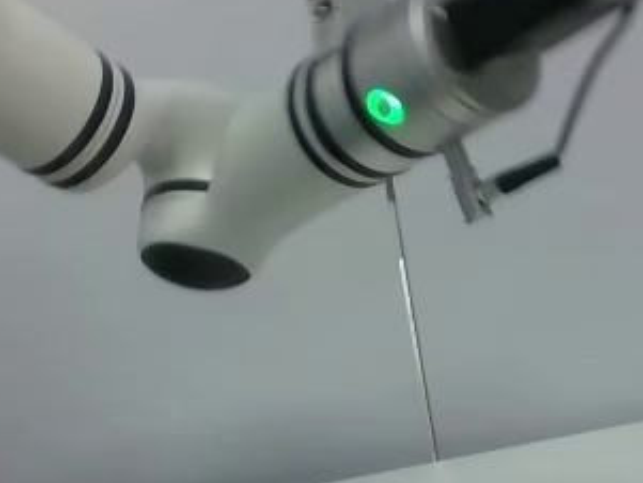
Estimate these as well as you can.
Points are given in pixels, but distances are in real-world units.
**Question:** What is the distance between point (x=16, y=45) and point (x=586, y=430), measured point to point? Tell me briefly.
**Answer:** About 48.2cm apart.

**Question:** Out of point (x=197, y=456) and point (x=16, y=45), which is closer in? Answer in a sentence.
**Answer:** I'd say point (x=16, y=45).

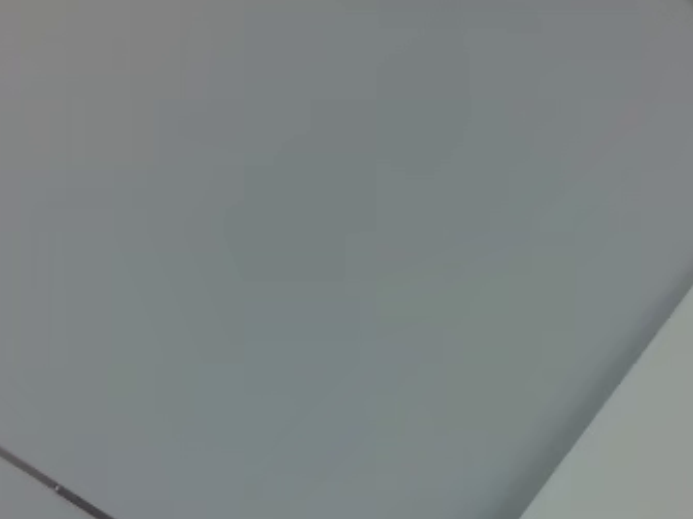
**Question:** What is the distance between point (x=236, y=38) and point (x=408, y=141), measured point to point? Tell me briefly.
**Answer:** About 10.1cm apart.

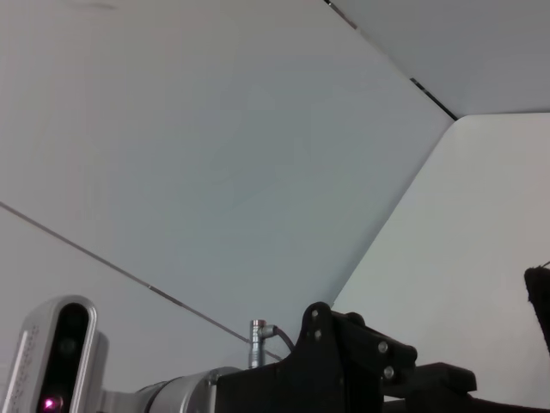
**Question:** What is the distance between point (x=280, y=324) and point (x=475, y=53), measured point to point? Tell me briefly.
**Answer:** About 39.8cm apart.

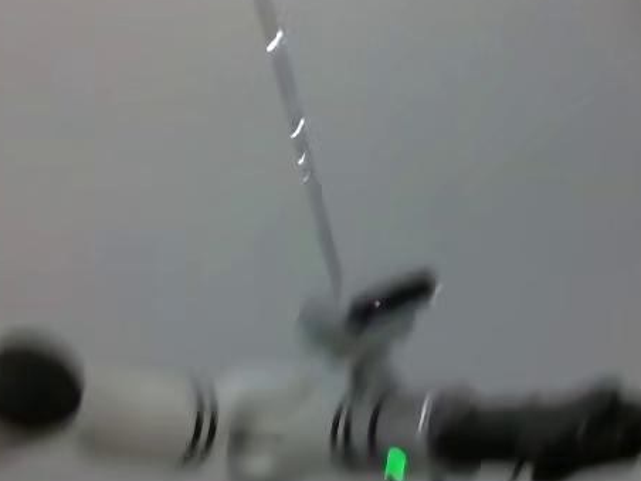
**Question:** What is the distance between point (x=624, y=335) and point (x=333, y=284), measured point to point? Tell me briefly.
**Answer:** About 29.7cm apart.

